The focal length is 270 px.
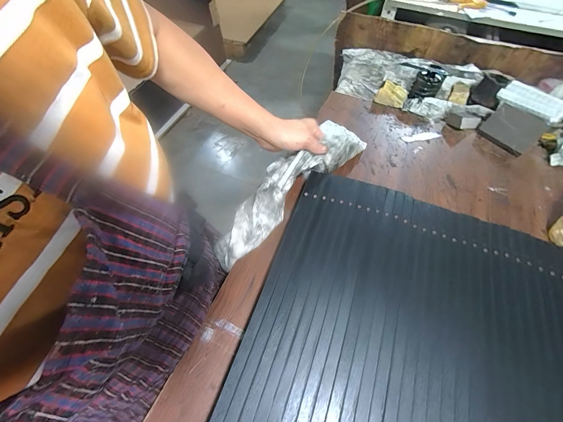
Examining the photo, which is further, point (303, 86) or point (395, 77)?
point (303, 86)

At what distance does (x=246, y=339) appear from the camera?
1.171 feet

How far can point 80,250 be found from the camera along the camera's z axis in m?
0.171

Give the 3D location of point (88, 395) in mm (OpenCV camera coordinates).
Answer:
(-129, 123, 179)

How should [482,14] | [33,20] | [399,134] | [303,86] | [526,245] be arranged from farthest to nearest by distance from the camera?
[303,86], [482,14], [399,134], [526,245], [33,20]

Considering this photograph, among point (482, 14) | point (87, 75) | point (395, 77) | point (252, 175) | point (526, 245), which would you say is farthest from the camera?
point (252, 175)

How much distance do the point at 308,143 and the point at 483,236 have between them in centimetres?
31.6

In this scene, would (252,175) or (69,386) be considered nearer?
(69,386)

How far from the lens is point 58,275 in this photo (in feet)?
0.542

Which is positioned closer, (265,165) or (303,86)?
(265,165)

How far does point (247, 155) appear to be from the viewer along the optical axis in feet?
6.214

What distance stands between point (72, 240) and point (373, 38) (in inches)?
36.01

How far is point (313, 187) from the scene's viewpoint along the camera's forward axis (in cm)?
47.9

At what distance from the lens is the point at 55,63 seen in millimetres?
154

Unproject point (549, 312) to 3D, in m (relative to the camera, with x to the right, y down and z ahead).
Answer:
(0.374, 0.142, 0.375)

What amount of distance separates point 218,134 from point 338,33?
4.421 feet

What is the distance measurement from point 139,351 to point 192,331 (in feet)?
0.241

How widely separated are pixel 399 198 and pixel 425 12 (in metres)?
0.935

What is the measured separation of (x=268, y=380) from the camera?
32.6 centimetres

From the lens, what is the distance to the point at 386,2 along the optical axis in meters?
1.039

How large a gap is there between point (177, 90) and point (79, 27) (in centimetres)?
23.0

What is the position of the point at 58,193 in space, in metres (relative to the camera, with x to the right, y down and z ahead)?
(-0.129, -0.010, 0.156)

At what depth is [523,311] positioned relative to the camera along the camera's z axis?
380 millimetres
